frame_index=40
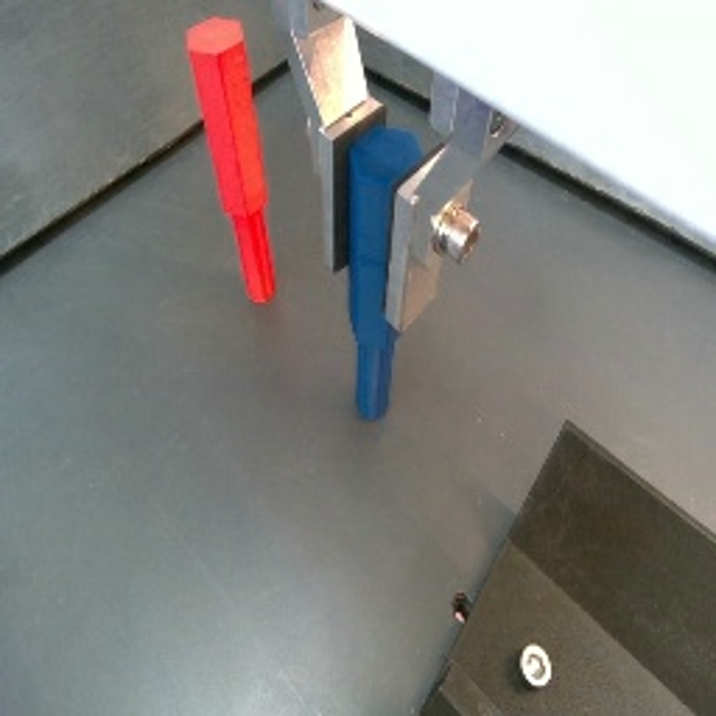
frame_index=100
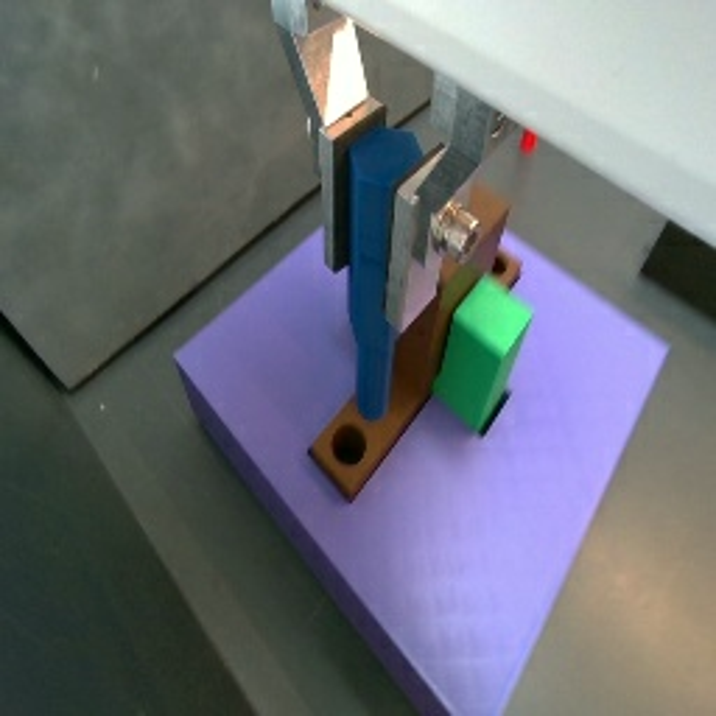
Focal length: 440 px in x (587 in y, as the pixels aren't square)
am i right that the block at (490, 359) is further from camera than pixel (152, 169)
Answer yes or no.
no
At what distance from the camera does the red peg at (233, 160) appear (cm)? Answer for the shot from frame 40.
roughly 17.8 centimeters
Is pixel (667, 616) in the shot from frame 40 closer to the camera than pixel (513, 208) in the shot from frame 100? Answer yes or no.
yes
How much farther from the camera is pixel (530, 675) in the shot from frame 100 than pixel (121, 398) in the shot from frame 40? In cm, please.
3.7 centimeters
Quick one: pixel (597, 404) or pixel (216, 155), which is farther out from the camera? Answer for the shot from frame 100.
pixel (216, 155)
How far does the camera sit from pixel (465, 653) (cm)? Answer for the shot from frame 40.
roughly 15.0 centimeters
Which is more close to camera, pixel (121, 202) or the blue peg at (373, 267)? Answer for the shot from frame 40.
the blue peg at (373, 267)
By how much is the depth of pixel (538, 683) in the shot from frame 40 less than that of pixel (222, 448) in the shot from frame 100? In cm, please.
15.9 centimeters
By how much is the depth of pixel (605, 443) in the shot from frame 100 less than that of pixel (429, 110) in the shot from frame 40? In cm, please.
6.0 centimeters
